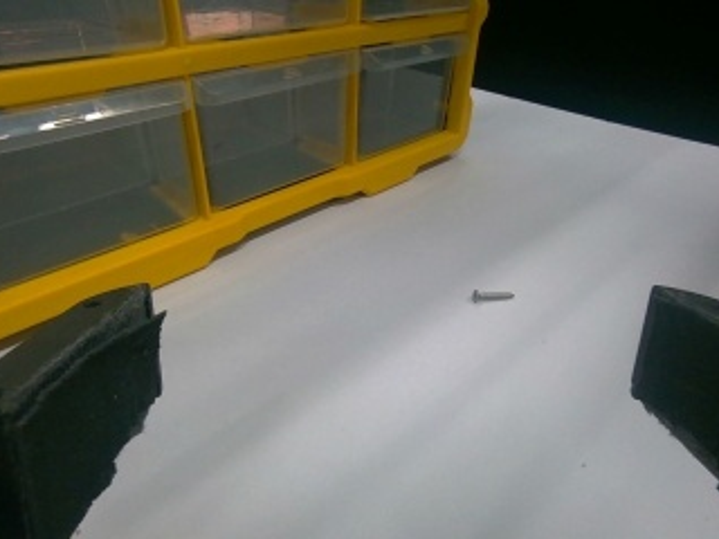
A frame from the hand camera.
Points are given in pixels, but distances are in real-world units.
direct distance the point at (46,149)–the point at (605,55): 54.2 centimetres
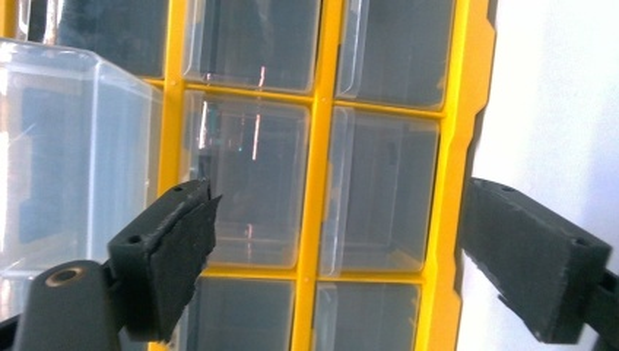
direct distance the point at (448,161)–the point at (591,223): 9.0 centimetres
